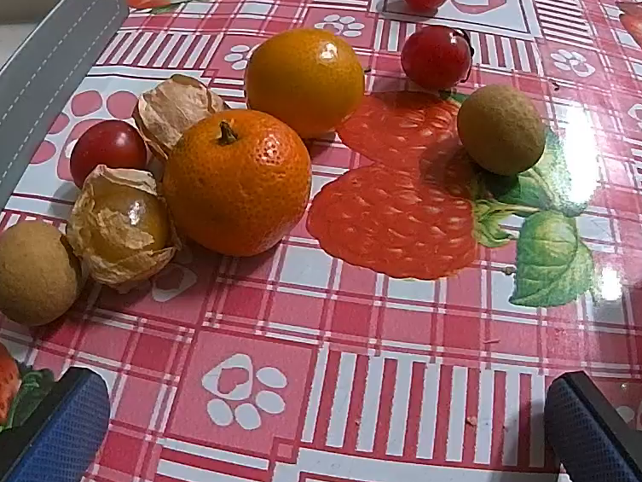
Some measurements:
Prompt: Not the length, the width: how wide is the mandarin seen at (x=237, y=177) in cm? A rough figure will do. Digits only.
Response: 3

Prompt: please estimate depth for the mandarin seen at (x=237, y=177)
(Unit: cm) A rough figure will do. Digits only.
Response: 12

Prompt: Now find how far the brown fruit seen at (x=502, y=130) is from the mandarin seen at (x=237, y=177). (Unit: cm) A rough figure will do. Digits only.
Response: 7

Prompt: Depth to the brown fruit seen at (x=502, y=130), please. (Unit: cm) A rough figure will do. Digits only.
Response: 14

